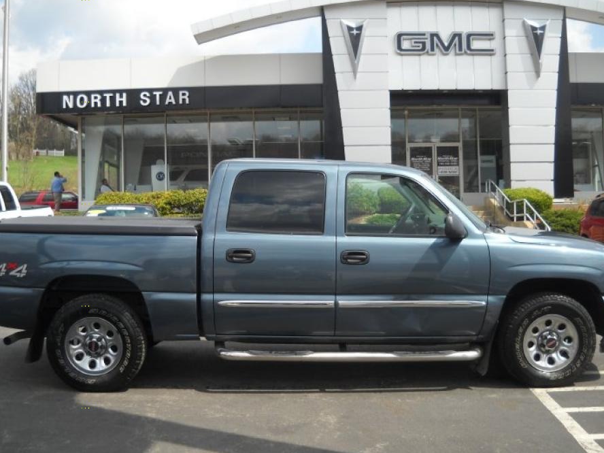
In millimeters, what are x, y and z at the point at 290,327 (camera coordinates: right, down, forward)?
(-97, 821, 4976)

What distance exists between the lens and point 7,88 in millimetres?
21534

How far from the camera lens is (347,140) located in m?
19.6

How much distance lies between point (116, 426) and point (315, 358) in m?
1.58

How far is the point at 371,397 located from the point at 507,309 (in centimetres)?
139

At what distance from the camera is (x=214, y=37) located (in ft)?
66.2

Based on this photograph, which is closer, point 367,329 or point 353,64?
point 367,329

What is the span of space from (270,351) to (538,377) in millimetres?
2289

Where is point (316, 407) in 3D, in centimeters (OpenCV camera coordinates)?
(12, 143, 484)

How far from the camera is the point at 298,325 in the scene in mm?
4965

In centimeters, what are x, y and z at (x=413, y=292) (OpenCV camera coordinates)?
(90, 54, 497)

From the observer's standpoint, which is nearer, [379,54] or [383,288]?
[383,288]

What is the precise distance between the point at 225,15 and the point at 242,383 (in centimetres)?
1621

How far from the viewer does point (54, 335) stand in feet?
16.5

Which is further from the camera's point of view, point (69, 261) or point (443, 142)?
point (443, 142)

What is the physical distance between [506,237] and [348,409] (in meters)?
1.93

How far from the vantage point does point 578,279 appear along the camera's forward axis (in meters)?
5.15

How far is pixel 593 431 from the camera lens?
14.3 ft

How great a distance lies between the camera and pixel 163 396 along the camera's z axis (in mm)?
5118

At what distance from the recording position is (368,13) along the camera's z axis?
19.5 metres

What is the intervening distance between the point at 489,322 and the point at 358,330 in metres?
1.09
